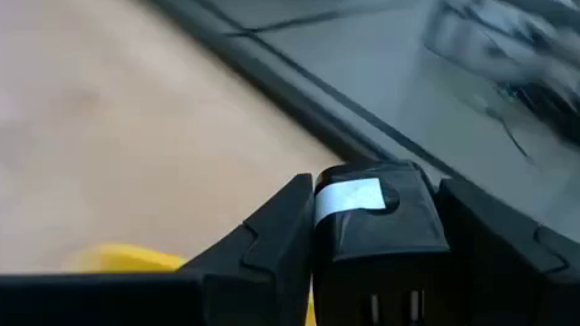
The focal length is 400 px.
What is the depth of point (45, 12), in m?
0.400
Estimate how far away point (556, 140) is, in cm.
213.4
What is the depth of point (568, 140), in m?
2.152
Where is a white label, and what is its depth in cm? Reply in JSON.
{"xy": [348, 195], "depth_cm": 8.9}
